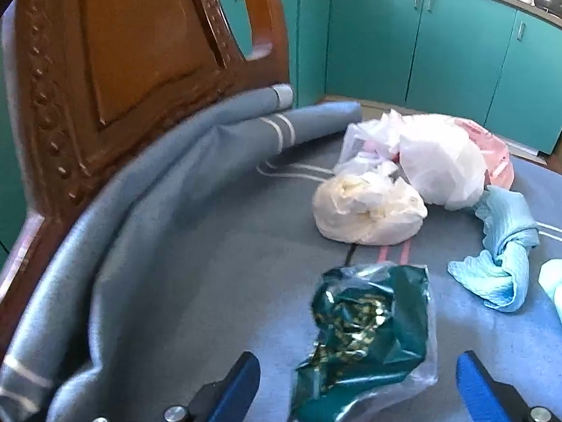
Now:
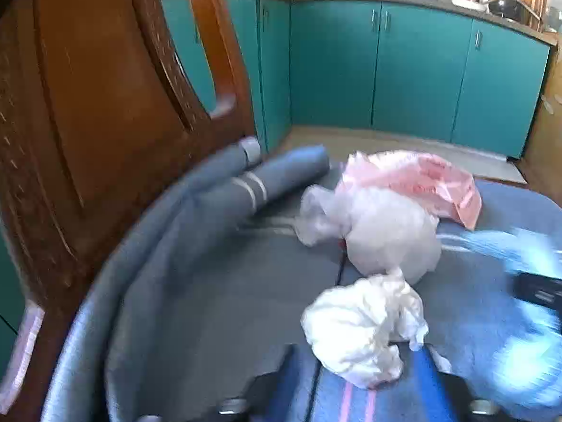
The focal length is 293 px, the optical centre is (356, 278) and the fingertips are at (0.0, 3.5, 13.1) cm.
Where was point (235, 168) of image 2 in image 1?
[265, 109]
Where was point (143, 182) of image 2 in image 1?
[168, 107]
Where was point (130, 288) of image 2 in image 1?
[139, 203]
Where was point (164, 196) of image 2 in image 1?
[188, 123]
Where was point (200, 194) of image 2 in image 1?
[226, 126]
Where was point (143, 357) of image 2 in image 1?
[140, 271]
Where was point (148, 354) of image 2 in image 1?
[147, 269]
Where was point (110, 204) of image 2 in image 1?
[131, 123]
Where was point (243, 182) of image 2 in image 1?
[272, 121]
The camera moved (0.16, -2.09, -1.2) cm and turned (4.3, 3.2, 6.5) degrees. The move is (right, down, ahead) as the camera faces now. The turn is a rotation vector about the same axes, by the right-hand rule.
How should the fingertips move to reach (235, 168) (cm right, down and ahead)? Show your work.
In image 1: (265, 109)
Lens distortion: too large to triangulate
Depth: about 21.4 cm
Right of the camera: about -10.0 cm
Down from the camera: about -9.0 cm
Offset = (right, down, depth) - fingertips = (-10.0, -9.0, 21.4) - (0.0, 3.5, 13.1) = (-10.0, -12.5, 8.3) cm
If I closed now, would that point be between the fingertips? no
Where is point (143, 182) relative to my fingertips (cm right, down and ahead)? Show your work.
In image 1: (168, 107)
Lens distortion: too large to triangulate
Depth: about 14.3 cm
Right of the camera: about -13.6 cm
Down from the camera: about -6.1 cm
Offset = (right, down, depth) - fingertips = (-13.6, -6.1, 14.3) - (0.0, 3.5, 13.1) = (-13.6, -9.6, 1.2) cm
If I closed now, would that point be between the fingertips? no
